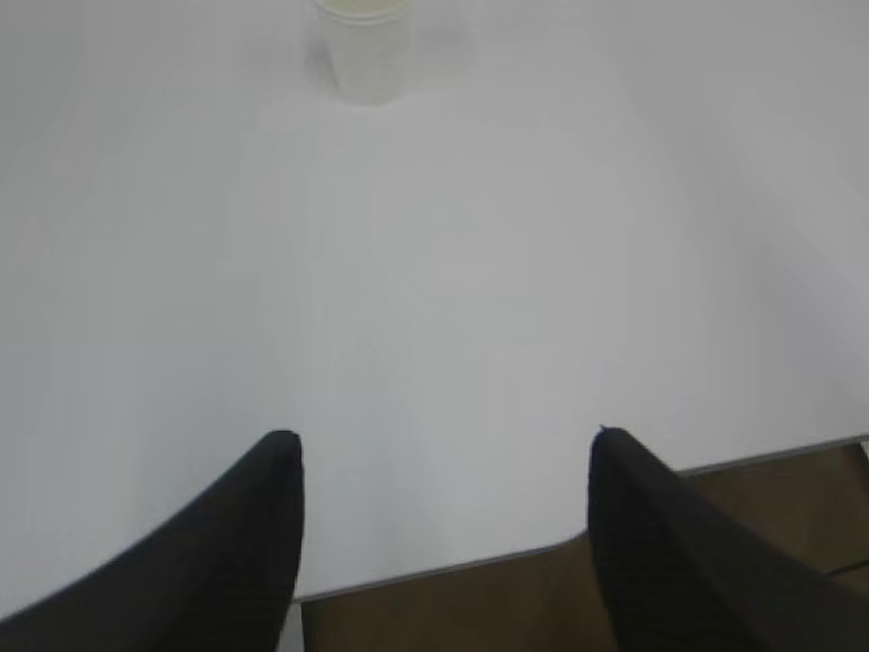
Prompt: What's the distance from the claw tips to the paper cup at (364, 52)? [cm] Just the number.
Response: 41.3

